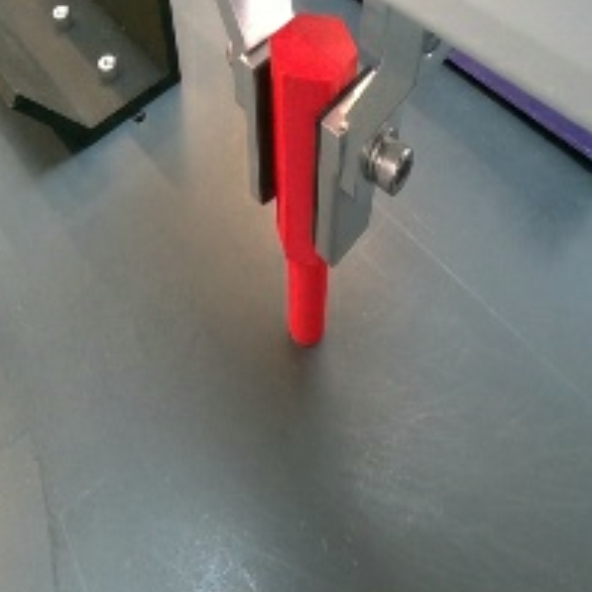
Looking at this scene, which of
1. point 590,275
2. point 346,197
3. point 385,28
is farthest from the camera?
point 590,275

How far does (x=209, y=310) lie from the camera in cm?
19.9

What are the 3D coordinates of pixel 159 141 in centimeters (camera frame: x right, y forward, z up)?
(-7.2, 24.2, 6.1)

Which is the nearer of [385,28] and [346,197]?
[385,28]

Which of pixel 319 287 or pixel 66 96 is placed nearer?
pixel 319 287

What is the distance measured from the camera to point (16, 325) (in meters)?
0.19

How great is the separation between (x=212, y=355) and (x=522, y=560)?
0.416 ft

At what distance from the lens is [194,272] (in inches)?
8.16

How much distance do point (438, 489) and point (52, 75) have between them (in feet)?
0.82

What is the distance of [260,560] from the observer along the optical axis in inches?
6.22

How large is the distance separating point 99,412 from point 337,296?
104 millimetres

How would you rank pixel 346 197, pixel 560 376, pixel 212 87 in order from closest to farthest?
1. pixel 346 197
2. pixel 560 376
3. pixel 212 87

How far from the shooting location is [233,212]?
0.22 metres

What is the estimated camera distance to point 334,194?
0.435ft

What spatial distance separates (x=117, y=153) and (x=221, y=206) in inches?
2.46

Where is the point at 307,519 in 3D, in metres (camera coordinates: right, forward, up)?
(0.004, 0.164, -0.060)

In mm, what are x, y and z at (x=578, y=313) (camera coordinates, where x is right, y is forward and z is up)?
(123, 204, -6)

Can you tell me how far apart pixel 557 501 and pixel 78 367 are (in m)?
0.19

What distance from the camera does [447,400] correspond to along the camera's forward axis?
18.5 centimetres

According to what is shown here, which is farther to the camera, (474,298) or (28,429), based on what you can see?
(474,298)

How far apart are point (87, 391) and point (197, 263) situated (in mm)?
62

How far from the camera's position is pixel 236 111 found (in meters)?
0.25

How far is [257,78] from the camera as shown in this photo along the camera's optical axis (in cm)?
13.5
